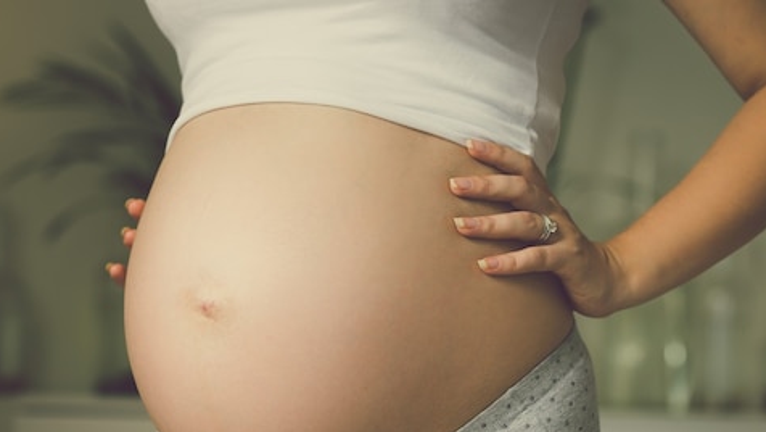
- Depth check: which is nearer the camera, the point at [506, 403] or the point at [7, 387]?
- the point at [506, 403]
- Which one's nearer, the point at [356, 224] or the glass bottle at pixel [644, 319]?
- the point at [356, 224]
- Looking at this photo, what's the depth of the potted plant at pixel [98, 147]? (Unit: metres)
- 2.07 meters
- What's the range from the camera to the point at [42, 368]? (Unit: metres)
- 2.05 meters
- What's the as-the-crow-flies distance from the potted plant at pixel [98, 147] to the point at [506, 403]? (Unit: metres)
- 1.38 meters
